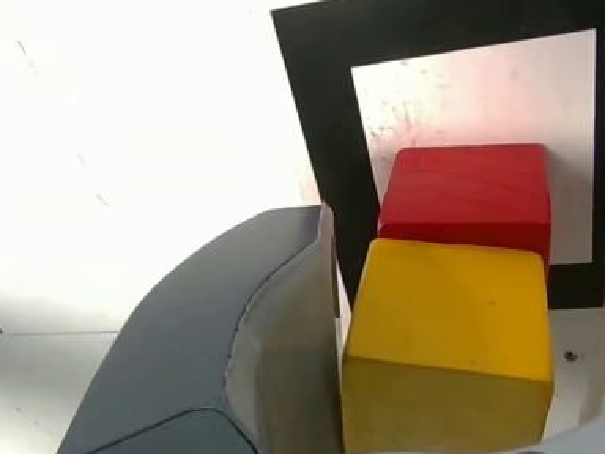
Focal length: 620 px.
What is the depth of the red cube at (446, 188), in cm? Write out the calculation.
True size ≈ 4.1 cm
Endpoints: (390, 178), (551, 207)
Apparent size = √((551 − 390)² + (207 − 178)²) = 164 px
Depth = focal length × true size / apparent size = 620 × 4.1 / 164 = 15.5 cm
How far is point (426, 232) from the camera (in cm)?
14.4
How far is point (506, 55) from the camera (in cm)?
15.5
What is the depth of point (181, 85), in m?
0.179
